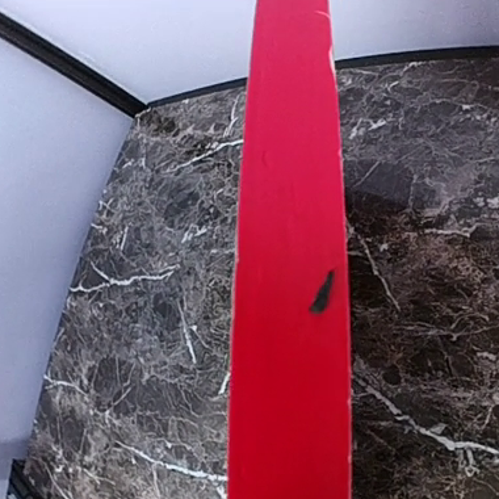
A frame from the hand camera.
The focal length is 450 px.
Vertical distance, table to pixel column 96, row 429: 0.000 m
